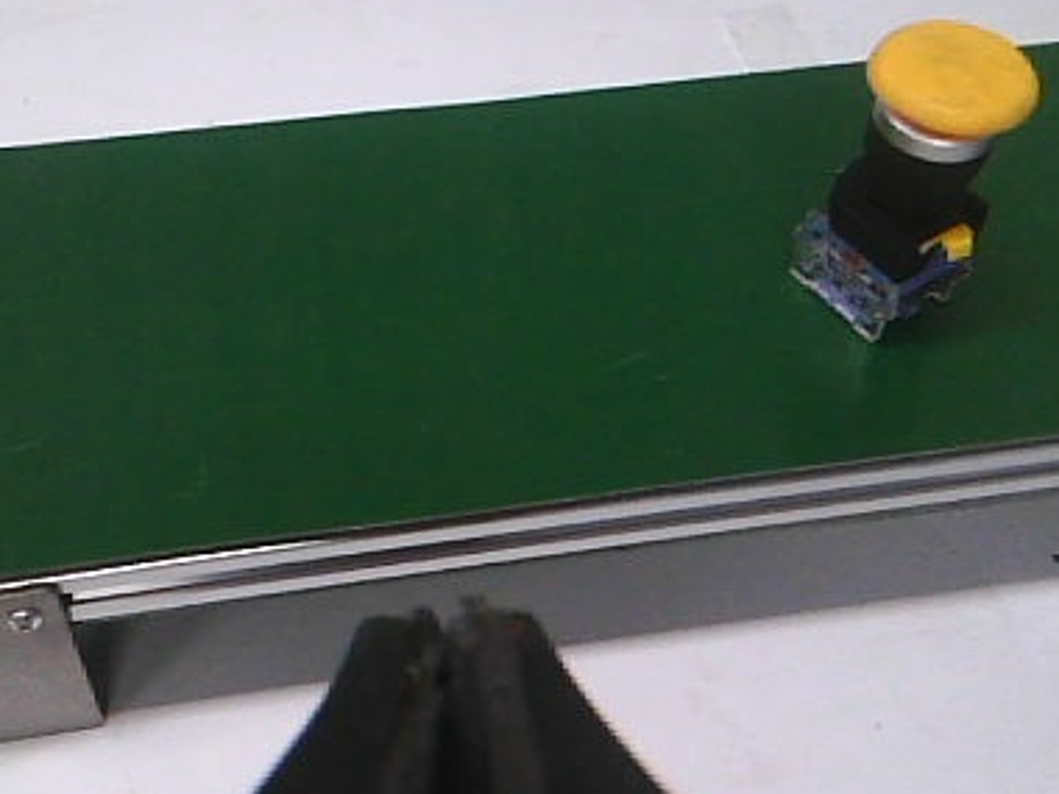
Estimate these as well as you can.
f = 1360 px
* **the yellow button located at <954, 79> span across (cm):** 4
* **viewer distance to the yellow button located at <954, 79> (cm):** 32
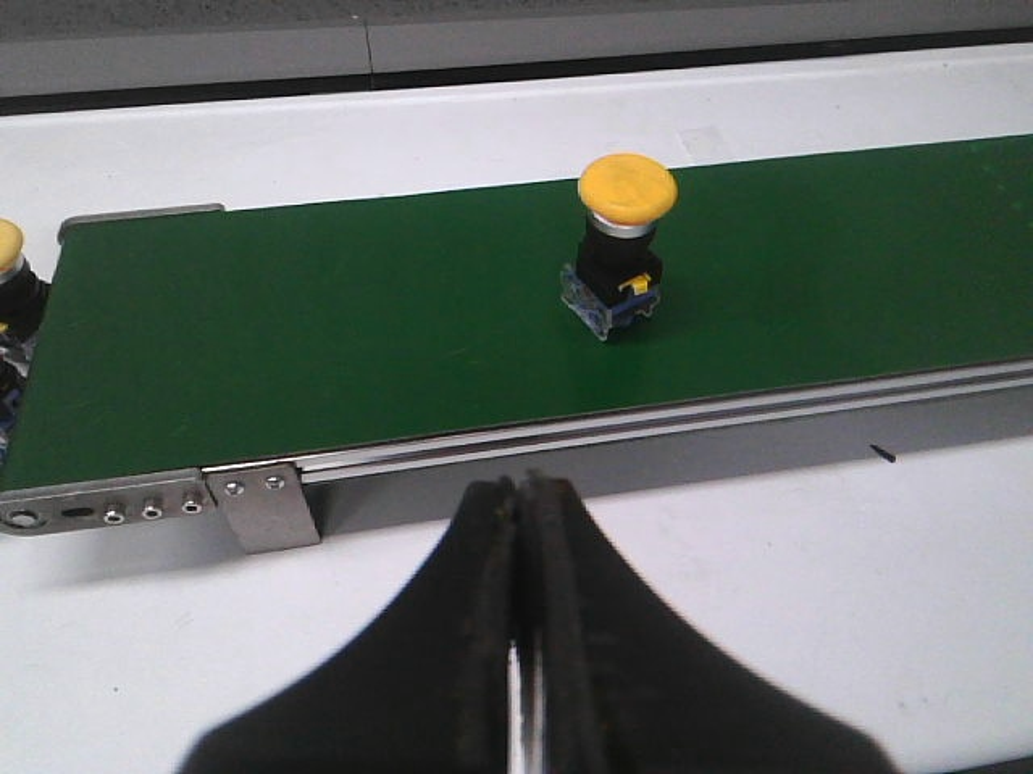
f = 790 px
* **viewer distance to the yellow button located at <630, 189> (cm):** 30
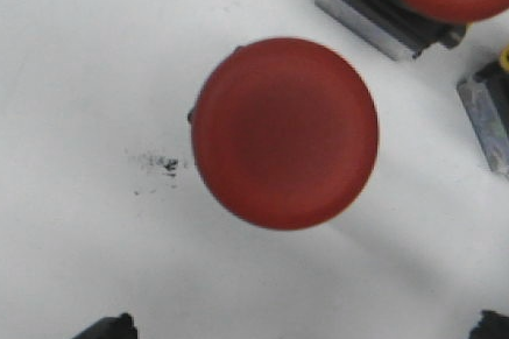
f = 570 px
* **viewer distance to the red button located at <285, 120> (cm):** 11
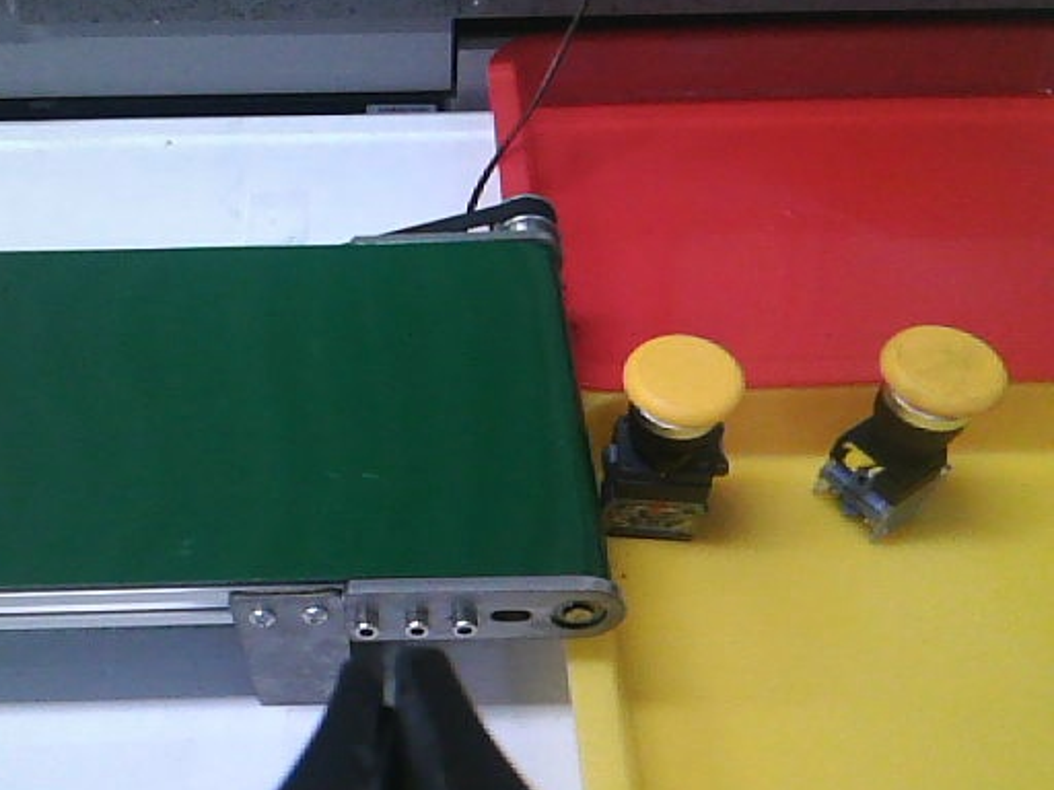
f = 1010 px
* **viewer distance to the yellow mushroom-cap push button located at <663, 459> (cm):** 34
